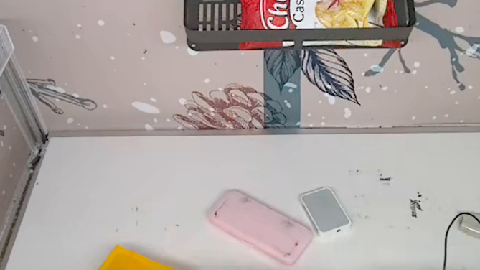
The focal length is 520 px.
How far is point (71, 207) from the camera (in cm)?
110.0
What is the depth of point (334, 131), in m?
1.267
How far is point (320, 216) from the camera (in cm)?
105.9
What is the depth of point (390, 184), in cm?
113.8
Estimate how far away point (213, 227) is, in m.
1.058
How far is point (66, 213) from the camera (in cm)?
109.8
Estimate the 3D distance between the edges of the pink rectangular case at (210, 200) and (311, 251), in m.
0.229
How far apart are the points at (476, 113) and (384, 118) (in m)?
0.220
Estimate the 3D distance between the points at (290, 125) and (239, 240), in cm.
35.6
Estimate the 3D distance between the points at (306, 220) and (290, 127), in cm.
29.1
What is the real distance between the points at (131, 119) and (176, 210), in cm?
29.6
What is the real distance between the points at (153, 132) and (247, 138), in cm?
23.0
